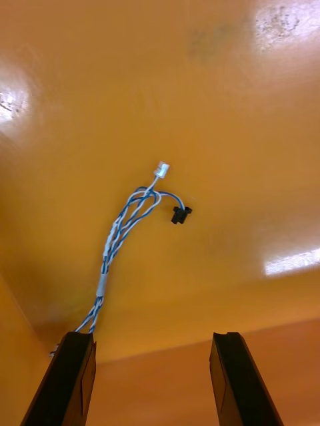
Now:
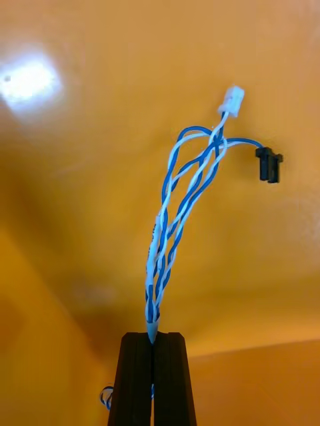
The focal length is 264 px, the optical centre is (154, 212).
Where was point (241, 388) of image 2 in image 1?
[155, 379]
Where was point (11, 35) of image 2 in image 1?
[17, 140]
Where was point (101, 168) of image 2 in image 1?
[65, 221]
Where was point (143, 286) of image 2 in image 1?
[88, 303]
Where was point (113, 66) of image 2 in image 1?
[79, 164]
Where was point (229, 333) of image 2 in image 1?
[150, 339]
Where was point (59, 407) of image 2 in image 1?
[15, 399]
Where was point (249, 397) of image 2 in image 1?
[160, 384]
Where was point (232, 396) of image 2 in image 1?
[149, 385]
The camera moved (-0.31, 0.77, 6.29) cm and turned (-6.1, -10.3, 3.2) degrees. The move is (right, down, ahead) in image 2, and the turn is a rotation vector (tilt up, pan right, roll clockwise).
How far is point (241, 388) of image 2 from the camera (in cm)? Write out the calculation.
Match in image 1: (155, 379)
Lens distortion: small
With the camera's turn undone = (155, 379) rotated by (6.1, 10.3, -3.2) degrees = (210, 343)
Shift in y = 343 - 388 = -45 px
Pixels from centre = 343 - 212 = 131 px
Depth = (focal length * move down - pixels from centre * move ahead) / shift = (264 * 0.77 - 131 * 6.29) / (-45) = (203.28 - 823.99) / (-45) = -620.71 / (-45) = 13.8 cm
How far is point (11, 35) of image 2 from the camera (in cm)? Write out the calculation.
Match in image 1: (17, 140)
Lens distortion: too large to triangulate
Estimated depth: about 8.8 cm
